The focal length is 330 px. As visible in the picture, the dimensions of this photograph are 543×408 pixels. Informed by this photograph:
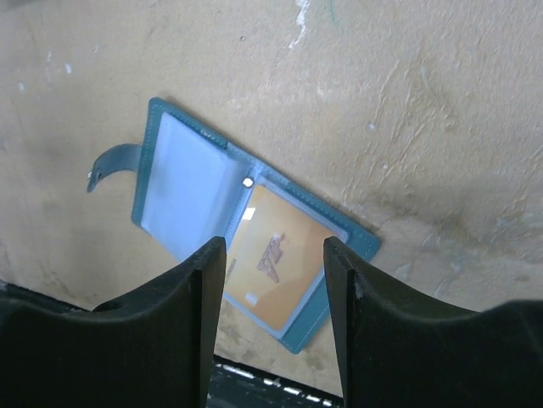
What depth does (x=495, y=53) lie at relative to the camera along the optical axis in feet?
0.405

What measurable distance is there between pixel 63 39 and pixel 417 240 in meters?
0.267

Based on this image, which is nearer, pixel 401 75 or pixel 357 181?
pixel 401 75

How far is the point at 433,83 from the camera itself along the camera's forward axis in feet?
0.447

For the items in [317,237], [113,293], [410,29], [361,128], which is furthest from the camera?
[113,293]

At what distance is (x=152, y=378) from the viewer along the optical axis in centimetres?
6.6

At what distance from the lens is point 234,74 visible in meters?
0.178

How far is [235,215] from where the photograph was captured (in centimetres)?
19.9

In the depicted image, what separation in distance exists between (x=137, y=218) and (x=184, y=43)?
0.427ft

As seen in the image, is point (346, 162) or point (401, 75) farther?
point (346, 162)

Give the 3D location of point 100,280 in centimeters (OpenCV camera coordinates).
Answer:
(-17.2, 6.9, 32.2)

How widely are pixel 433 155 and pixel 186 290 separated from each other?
0.118 metres

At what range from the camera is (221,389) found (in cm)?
28.1

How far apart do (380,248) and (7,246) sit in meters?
0.447

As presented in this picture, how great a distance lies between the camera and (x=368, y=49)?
143 millimetres

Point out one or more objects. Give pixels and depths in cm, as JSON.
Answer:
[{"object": "desk", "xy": [407, 102], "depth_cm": 14.3}, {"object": "open blue bifold card holder", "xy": [182, 191], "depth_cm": 21.3}, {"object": "gold-yellow card", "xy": [280, 256], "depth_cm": 20.3}]

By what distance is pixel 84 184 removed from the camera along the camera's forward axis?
0.280 m

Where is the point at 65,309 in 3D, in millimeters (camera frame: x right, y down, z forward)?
(-244, 116, 379)
